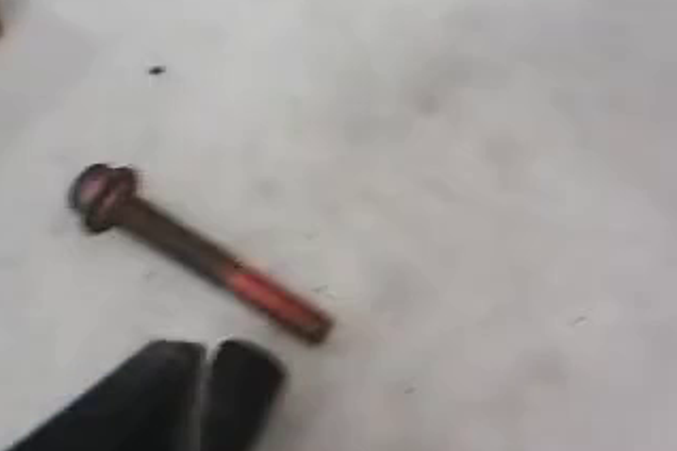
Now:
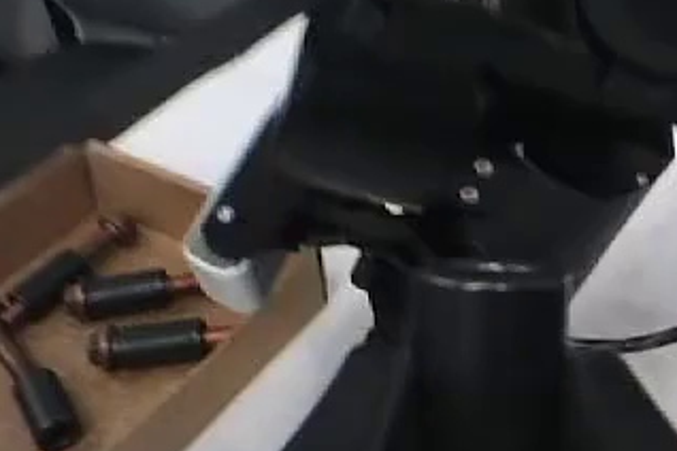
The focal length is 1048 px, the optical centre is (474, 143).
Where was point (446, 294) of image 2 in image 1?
moved
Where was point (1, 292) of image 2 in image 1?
out of view
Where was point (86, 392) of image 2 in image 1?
out of view
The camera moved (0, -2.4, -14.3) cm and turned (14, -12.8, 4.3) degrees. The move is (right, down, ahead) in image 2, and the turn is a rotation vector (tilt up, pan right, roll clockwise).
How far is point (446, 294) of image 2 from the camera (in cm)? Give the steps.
Match in image 1: it moved, so can't triangulate
Depth by eye: about 10.8 cm
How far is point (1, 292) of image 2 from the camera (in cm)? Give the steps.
Match in image 1: out of view, so can't triangulate
Depth by eye: about 49.9 cm
